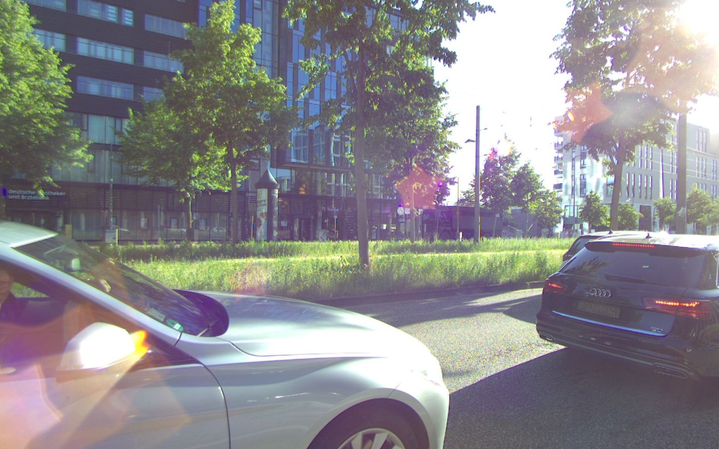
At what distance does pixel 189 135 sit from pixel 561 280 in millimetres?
16378

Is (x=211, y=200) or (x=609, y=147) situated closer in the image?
(x=609, y=147)

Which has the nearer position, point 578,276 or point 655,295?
point 655,295

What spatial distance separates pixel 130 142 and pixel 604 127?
2738 centimetres

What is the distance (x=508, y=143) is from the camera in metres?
44.0

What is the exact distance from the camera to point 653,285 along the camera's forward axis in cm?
381

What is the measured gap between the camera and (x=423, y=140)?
918 inches

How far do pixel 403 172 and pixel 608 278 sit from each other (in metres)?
21.0

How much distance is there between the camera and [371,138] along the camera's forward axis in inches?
843

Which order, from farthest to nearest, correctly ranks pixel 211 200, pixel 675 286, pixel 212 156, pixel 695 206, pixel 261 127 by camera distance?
pixel 695 206 → pixel 211 200 → pixel 212 156 → pixel 261 127 → pixel 675 286

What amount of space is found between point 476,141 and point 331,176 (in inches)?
1205

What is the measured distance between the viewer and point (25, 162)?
2312 cm

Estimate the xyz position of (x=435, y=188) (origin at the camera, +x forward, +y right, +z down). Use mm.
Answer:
(36847, 6546, -3043)

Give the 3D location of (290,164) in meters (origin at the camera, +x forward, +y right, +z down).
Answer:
(49.06, -8.01, -6.66)

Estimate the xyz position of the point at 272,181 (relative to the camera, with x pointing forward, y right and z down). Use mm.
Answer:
(29331, -5999, -2879)

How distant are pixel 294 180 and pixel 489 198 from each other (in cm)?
2612

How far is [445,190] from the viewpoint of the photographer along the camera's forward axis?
40.8m

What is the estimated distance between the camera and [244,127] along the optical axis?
65.8 ft

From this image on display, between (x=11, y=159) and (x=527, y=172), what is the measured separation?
30607mm

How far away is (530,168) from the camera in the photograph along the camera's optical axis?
28580mm

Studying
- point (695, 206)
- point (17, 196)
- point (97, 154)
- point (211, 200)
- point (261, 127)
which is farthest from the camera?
point (695, 206)

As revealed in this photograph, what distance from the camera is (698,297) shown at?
377 centimetres
